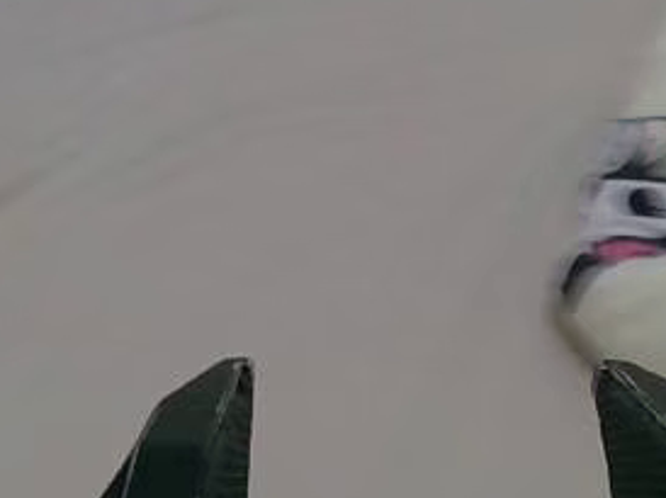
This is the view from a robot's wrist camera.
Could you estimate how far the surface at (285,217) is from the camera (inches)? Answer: 21.1 inches, roughly.
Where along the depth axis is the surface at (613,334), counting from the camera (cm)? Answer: About 42.9 centimetres.
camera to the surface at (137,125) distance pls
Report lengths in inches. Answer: 23.5 inches, roughly.
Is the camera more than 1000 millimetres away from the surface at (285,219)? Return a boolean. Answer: false
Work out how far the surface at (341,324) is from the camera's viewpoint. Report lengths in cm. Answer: It's roughly 47.9 centimetres from the lens.
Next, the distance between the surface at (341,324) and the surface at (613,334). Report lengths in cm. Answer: roughly 12.8 centimetres
